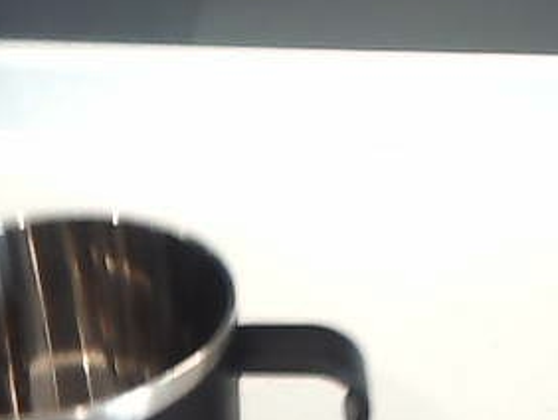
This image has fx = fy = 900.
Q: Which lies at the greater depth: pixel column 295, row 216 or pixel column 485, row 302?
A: pixel column 295, row 216
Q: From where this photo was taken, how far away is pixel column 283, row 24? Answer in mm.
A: 534 mm
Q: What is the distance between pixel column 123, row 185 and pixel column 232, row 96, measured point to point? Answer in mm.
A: 84 mm
